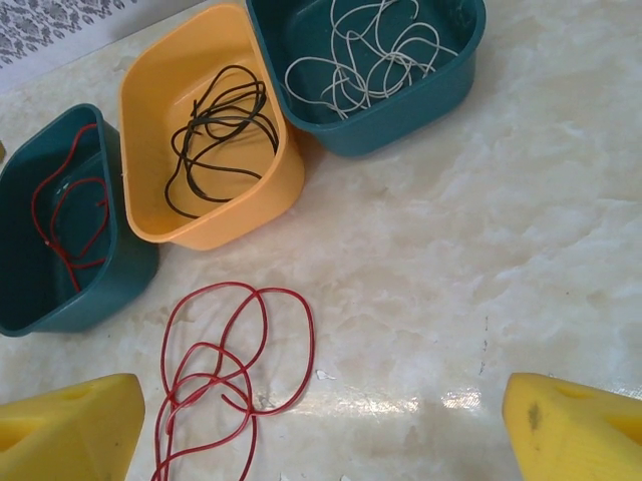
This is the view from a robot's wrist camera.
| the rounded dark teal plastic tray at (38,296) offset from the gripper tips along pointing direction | 27.6 cm. |
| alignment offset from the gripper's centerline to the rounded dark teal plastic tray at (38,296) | 29.4 cm to the left, 15.3 cm down. |
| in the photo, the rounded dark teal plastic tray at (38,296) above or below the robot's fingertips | Above. |
